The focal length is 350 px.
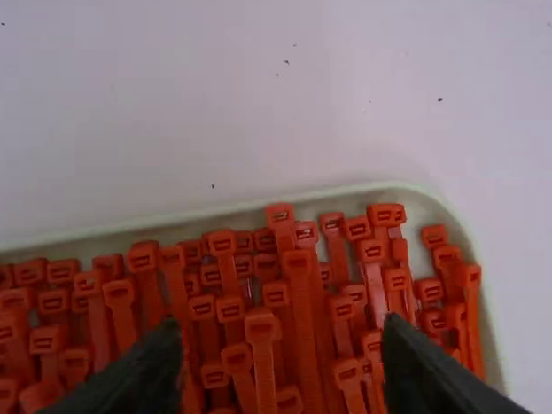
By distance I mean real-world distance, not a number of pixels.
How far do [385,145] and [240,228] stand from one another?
7.3cm

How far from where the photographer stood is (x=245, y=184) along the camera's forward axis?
14.0 cm

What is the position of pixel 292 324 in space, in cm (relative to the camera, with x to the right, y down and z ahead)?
(0.6, 4.0, 11.8)

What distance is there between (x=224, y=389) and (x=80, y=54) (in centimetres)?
14.2

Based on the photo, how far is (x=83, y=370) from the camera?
0.11m

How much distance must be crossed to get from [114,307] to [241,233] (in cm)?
4.9

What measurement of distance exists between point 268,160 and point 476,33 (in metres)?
0.12

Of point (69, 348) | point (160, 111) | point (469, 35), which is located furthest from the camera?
point (469, 35)

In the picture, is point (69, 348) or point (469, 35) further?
point (469, 35)

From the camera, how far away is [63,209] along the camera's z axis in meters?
0.13

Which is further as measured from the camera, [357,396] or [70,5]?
[70,5]

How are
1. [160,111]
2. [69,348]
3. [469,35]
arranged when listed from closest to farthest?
[69,348]
[160,111]
[469,35]

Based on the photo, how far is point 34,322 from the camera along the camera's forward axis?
0.12 meters

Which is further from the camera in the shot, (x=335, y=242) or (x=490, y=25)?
(x=490, y=25)

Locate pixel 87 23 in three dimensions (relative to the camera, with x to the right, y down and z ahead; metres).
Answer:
(-0.079, -0.077, 0.145)

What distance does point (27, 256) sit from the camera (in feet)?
0.40

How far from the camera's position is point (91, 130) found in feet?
0.45

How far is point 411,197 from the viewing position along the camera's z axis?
13.6cm

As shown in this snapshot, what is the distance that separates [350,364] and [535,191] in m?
0.12

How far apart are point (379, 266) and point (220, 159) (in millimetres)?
75

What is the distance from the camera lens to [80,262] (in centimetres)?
12.3

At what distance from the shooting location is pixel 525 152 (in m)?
0.16

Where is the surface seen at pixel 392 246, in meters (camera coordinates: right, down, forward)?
(0.044, 0.015, 0.130)
